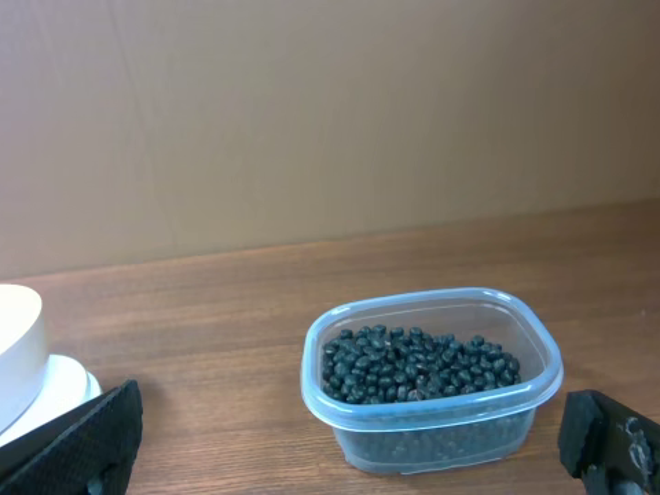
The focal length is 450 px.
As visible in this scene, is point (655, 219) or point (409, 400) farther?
point (655, 219)

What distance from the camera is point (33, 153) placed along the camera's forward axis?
0.600m

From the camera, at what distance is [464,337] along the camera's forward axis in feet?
1.113

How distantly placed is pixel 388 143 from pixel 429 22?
155mm

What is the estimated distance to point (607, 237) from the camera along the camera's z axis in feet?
1.760

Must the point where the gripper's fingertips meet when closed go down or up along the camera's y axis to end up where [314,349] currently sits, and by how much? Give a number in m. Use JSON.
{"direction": "down", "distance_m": 0.034}

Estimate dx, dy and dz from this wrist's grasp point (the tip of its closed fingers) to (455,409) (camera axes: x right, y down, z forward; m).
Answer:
(0.062, 0.053, 0.142)

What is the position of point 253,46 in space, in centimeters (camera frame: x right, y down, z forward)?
(-9.1, -24.4, 54.5)

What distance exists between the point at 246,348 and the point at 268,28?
0.374 m

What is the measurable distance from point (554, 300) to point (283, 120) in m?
0.389

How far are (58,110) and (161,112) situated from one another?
0.127 meters

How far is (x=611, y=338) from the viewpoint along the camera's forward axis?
1.210ft

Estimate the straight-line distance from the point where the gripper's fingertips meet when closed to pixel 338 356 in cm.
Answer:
21.6

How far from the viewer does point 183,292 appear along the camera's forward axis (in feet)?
1.827

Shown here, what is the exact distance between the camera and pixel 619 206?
0.615 m

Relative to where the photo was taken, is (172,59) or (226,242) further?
(226,242)

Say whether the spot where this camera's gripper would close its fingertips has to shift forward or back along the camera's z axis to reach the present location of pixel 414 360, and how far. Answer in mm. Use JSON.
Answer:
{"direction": "forward", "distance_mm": 207}

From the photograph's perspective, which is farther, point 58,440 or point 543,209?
point 543,209

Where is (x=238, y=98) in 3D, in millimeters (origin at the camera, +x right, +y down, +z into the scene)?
(-114, -189, 571)

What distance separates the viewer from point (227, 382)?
0.393 meters

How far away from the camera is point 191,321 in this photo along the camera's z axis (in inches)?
19.45

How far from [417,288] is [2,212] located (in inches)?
22.43

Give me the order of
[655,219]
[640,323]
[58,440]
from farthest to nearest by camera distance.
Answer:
[655,219] > [640,323] > [58,440]

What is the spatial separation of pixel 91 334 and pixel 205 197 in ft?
0.742

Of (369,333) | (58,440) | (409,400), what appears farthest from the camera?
(369,333)

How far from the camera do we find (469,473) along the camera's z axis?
0.278 metres

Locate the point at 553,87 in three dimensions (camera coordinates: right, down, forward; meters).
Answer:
(0.295, -0.212, 0.567)
